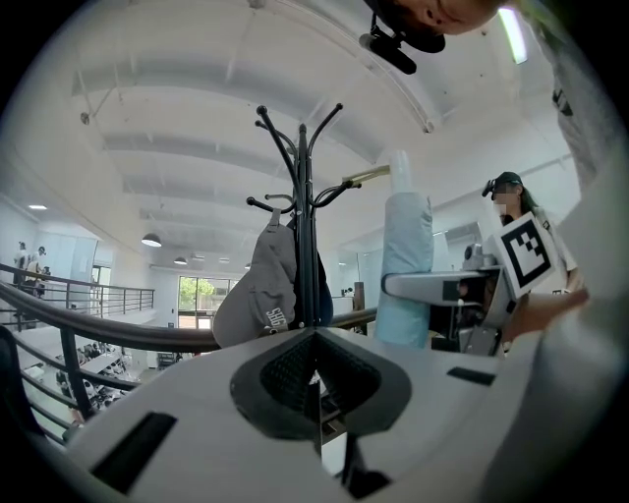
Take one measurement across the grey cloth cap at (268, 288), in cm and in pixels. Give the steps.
Actual size ≈ 9.3 cm
Edges: (245, 275), (294, 303)
Size in the image = sqrt((294 - 245)^2 + (303 - 275)^2) = 56 px
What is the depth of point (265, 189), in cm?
359.1
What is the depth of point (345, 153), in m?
2.576
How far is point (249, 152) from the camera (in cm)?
258.1
